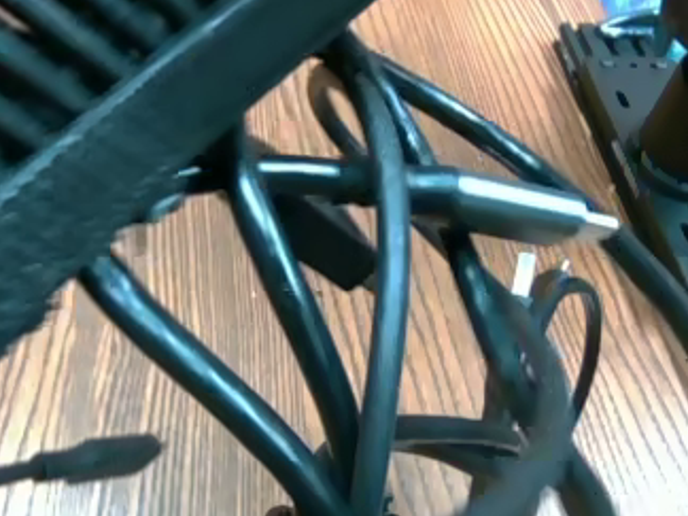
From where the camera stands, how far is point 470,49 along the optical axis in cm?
50.6

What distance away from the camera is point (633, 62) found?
1.550ft

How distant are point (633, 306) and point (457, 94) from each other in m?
0.187

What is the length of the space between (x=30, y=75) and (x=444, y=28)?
0.494 m

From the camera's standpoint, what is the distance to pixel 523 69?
50.0 centimetres

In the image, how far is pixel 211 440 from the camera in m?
0.307

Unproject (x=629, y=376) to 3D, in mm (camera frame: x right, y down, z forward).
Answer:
(147, 61, 350)

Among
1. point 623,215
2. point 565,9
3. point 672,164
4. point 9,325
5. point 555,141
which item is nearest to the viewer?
point 9,325

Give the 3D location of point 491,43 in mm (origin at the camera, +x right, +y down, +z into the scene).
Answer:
(108, -156, 515)

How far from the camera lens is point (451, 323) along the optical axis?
0.358 m

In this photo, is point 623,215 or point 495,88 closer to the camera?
point 623,215

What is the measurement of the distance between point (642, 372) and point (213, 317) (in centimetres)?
22.2

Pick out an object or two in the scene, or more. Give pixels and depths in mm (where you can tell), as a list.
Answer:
- metal plug (523,213)
- small plug (94,457): 297 mm

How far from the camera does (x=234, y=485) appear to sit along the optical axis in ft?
0.969

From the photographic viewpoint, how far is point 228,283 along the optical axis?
1.181 feet

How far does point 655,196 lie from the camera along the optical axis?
390 mm

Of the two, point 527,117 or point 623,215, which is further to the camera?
point 527,117

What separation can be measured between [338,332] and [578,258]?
0.492 feet
